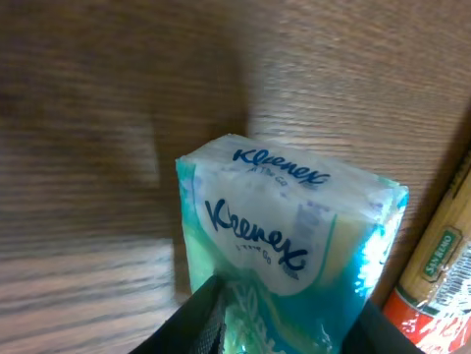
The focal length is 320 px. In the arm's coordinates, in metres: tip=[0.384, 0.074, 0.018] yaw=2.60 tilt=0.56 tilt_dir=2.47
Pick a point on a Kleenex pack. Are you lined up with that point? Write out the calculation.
Kleenex pack: at (291, 216)
Spot straight below the gripper: (236, 240)
Gap right in the picture ~ -0.003 m
Gap up in the picture ~ 0.037 m
Picture right, in the arm's axes = (cos(yaw), sin(yaw)) = (cos(2.60), sin(2.60)) = (-0.857, 0.516)
Picture up, in the arm's axes = (-sin(yaw), cos(yaw)) = (-0.516, -0.857)
Move = gap right * picture right + gap up * picture up = -0.003 * (-0.857, 0.516) + 0.037 * (-0.516, -0.857) = (-0.017, -0.033) m
Goal = tip + move = (0.384, 0.074) + (-0.017, -0.033) = (0.367, 0.041) m
Distance to move = sqrt((-0.017)**2 + (-0.033)**2) = 0.037 m
Lined up (within 0.02 m)? 0.037 >= 0.02, so no
